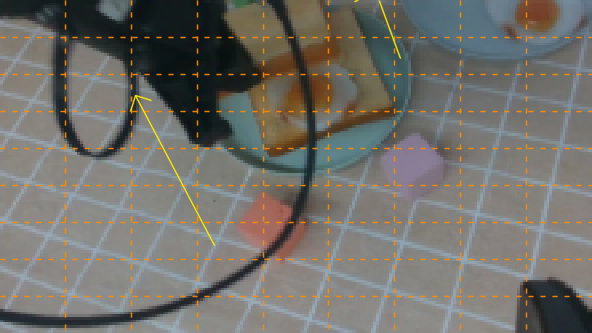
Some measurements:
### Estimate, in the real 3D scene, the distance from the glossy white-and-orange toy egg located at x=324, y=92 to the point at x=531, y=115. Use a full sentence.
The distance separating the glossy white-and-orange toy egg located at x=324, y=92 and the point at x=531, y=115 is roughly 17.6 centimetres.

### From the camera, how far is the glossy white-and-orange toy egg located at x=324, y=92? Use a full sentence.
The camera is separated from the glossy white-and-orange toy egg located at x=324, y=92 by 52.1 centimetres.

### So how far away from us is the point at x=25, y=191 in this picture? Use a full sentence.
The point at x=25, y=191 appears at a camera distance of 58.0 centimetres.

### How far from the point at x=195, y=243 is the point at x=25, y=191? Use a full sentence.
Measured in 3D, the distance from the point at x=25, y=191 to the point at x=195, y=243 is 18.0 centimetres.

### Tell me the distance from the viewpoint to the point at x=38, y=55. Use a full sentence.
The point at x=38, y=55 lies at roughly 66.5 centimetres from the camera.

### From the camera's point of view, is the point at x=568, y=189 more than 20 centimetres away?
Yep

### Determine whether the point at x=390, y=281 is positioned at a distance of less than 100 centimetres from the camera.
Yep

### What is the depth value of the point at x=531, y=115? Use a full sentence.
In this image, the depth of the point at x=531, y=115 is roughly 50.9 centimetres.

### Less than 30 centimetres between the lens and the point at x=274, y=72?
Nope

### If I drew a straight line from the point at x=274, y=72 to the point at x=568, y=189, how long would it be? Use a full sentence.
The vector from the point at x=274, y=72 to the point at x=568, y=189 has a length of 25.9 centimetres.

